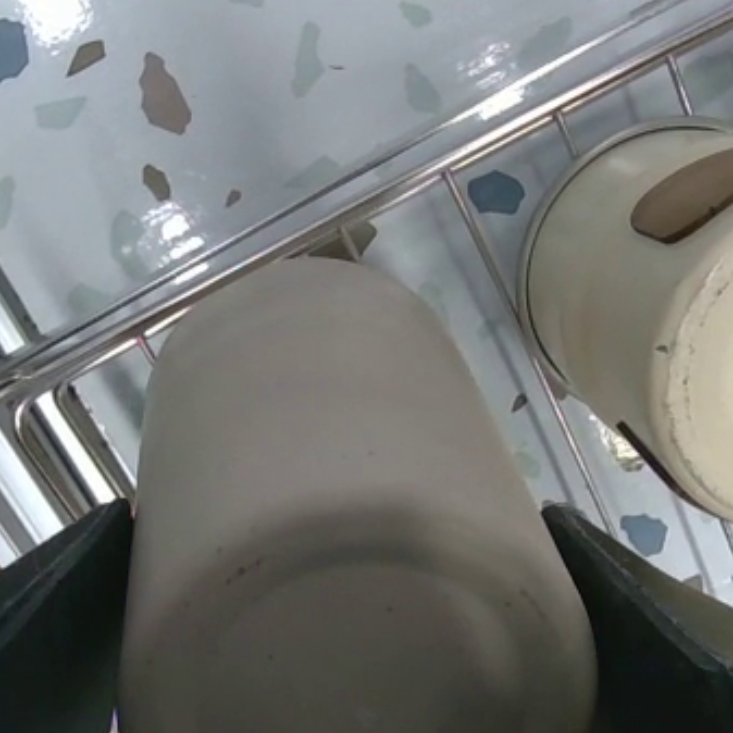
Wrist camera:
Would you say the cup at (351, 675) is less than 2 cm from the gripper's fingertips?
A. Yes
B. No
B
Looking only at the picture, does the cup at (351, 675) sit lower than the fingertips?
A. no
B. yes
B
